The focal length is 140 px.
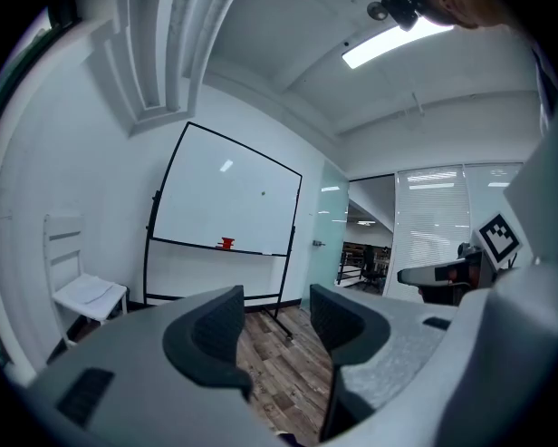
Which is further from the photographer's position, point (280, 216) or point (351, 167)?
point (351, 167)

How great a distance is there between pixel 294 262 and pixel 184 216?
1.470 m

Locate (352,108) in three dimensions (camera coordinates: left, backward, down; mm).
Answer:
(-1417, -1958, -2200)

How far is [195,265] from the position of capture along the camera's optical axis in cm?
118.0

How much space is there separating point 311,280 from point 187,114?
103.71 inches

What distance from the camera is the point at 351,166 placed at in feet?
8.509

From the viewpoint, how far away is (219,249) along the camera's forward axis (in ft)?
3.339

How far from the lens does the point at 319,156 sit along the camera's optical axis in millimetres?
2117

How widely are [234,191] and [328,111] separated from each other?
8.713 feet

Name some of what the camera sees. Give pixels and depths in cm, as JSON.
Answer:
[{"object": "board", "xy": [216, 203], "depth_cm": 98.8}]

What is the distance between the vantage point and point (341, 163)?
2712 mm

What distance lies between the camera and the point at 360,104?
1.824m

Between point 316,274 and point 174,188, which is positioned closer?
point 174,188

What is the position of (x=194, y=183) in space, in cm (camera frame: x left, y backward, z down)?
(61.6, -88.3, -28.8)

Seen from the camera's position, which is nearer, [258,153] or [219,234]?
[219,234]

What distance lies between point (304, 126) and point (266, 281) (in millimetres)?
2553

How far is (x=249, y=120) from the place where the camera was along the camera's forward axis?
141.0cm

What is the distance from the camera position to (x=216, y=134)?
3.053 ft
